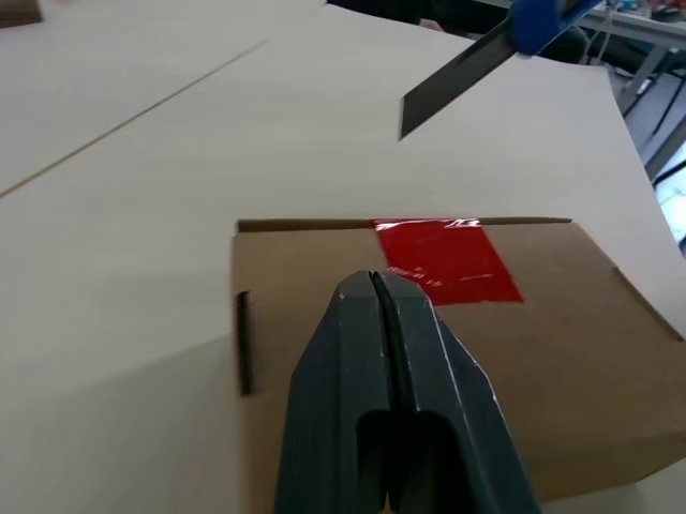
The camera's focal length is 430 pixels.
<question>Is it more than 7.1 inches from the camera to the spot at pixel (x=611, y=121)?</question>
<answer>yes</answer>
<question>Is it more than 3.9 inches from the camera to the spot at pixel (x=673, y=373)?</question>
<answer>yes</answer>
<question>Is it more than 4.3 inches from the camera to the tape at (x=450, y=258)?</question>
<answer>yes</answer>
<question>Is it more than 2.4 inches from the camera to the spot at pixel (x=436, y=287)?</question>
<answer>yes</answer>
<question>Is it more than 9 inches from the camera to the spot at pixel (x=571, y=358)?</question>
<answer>no</answer>
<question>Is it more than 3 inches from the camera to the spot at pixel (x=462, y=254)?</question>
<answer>yes</answer>
